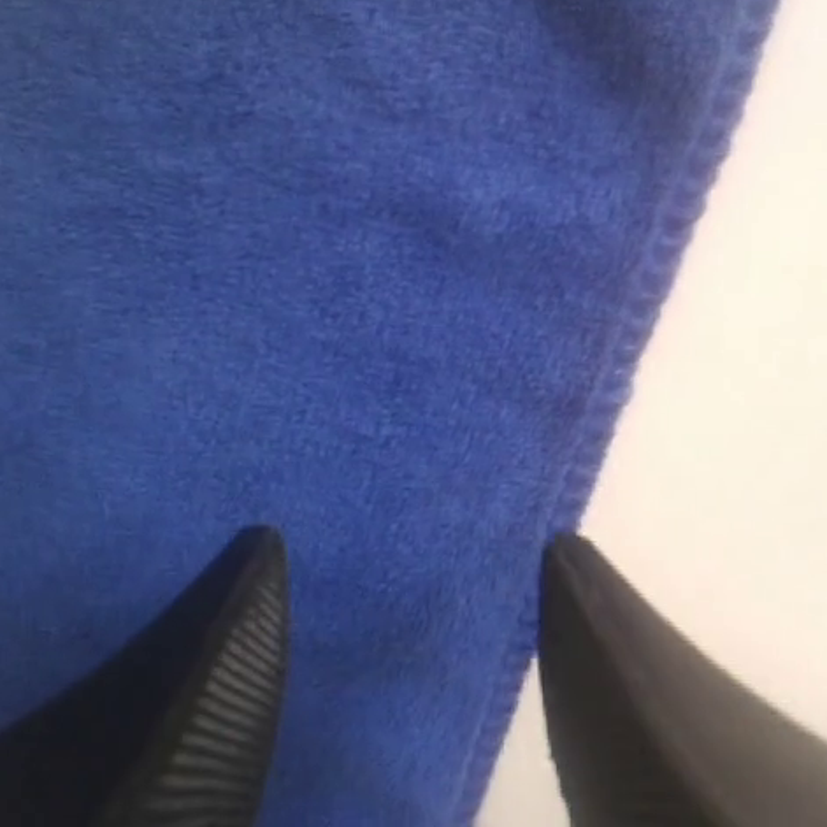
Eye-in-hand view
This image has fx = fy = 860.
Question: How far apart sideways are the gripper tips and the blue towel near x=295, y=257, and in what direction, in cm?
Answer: left by 1.9 cm

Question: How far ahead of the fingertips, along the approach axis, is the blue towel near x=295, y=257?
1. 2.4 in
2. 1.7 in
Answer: 2

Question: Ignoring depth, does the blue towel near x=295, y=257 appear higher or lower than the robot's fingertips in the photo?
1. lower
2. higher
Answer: 2

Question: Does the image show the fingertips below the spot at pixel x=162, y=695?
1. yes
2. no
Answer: 2

